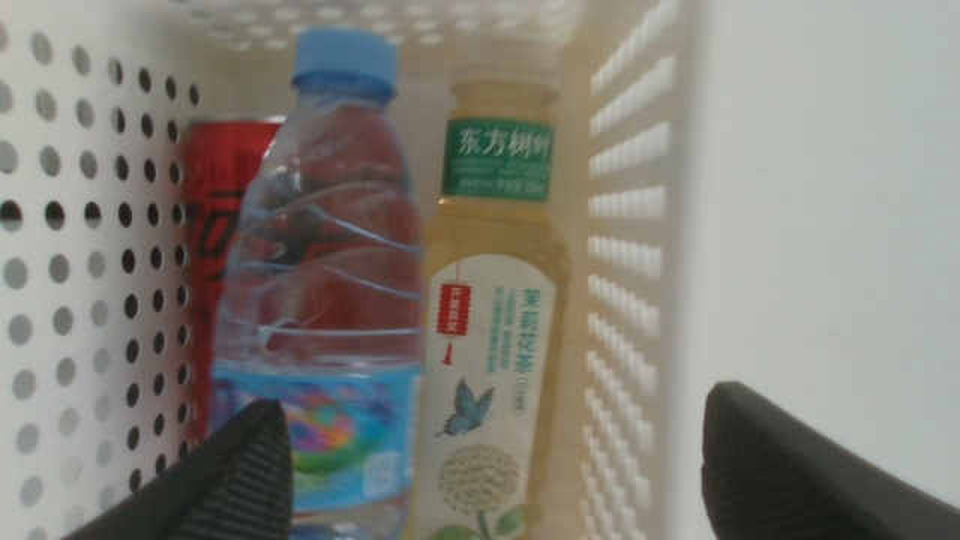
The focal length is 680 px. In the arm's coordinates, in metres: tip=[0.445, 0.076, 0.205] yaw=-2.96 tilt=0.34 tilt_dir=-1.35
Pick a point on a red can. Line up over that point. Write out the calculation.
Red can: pixel (222, 225)
Going straight down, the gripper lands at: (498, 354)
Error right in the picture ≈ -0.096 m
Error up in the picture ≈ 0.047 m
Picture right, in the arm's axes = (cos(yaw), sin(yaw)) = (cos(-2.96), sin(-2.96)) = (-0.984, -0.181)
Picture up, in the arm's axes = (-sin(yaw), cos(yaw)) = (0.181, -0.984)
Move = error right × picture right + error up × picture up = -0.096 × (-0.984, -0.181) + 0.047 × (0.181, -0.984) = (0.103, -0.029) m
New position = tip + move = (0.445, 0.076) + (0.103, -0.029) = (0.548, 0.047) m
Distance to move = √(0.103² + (-0.029)²) = 0.107 m
Already lined up (within 0.02 m)? 0.107 ≥ 0.02, so no
